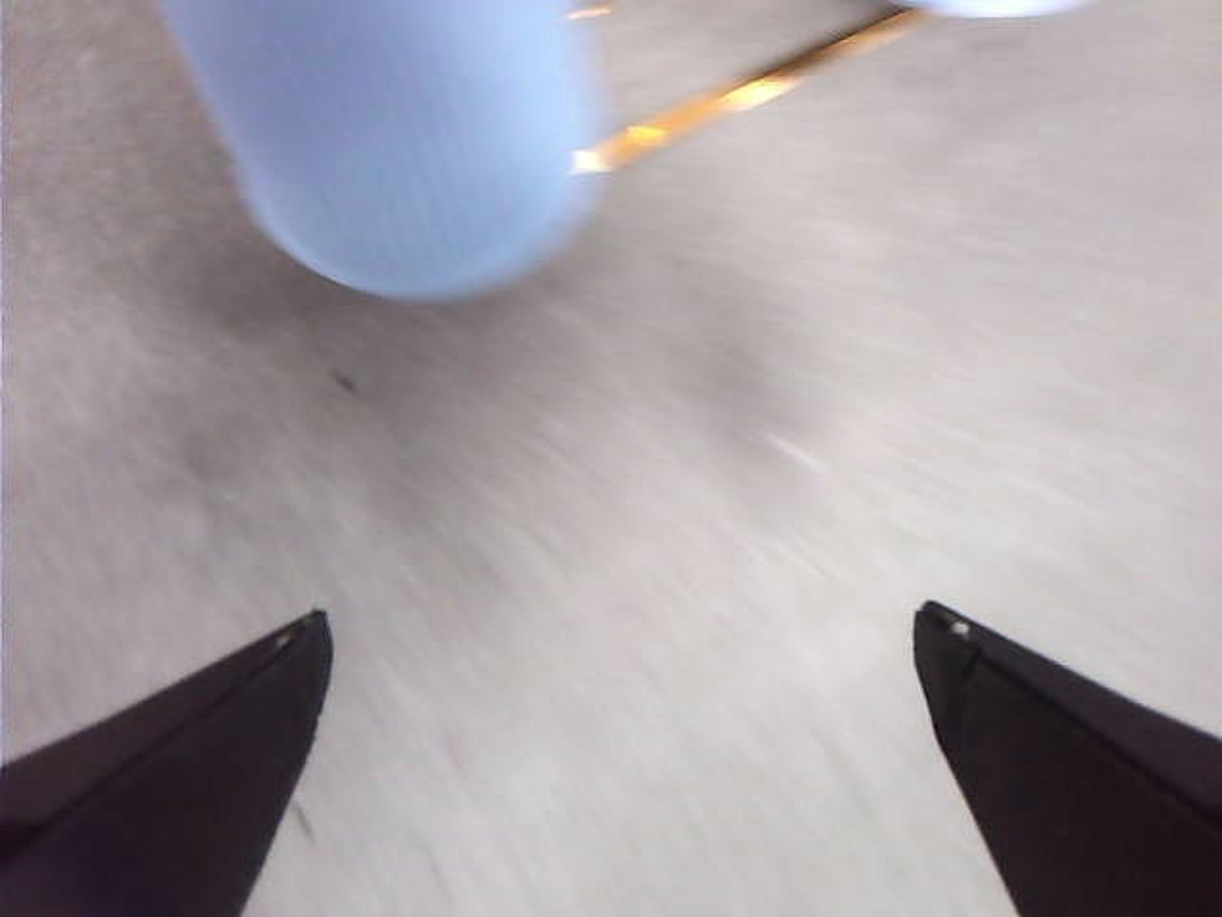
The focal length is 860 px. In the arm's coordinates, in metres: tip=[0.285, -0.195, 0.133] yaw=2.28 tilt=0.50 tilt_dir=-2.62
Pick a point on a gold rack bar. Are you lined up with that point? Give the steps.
Gold rack bar: at (745, 98)
Where the gripper would land: (584, 606)
Gap right in the image: about 0.050 m
Gap up in the image: about 0.156 m
Image right, in the arm's axes = (cos(yaw), sin(yaw)) = (cos(2.28), sin(2.28)) = (-0.651, 0.759)
Image up, in the arm's axes = (-sin(yaw), cos(yaw)) = (-0.759, -0.651)
Move = gap right * image right + gap up * image up = 0.050 * (-0.651, 0.759) + 0.156 * (-0.759, -0.651) = (-0.151, -0.064) m
Goal = tip + move = (0.285, -0.195) + (-0.151, -0.064) = (0.134, -0.259) m
Length of the move = sqrt((-0.151)^2 + (-0.064)^2) = 0.164 m
Lined up (within 0.02 m)? 0.164 >= 0.02, so no
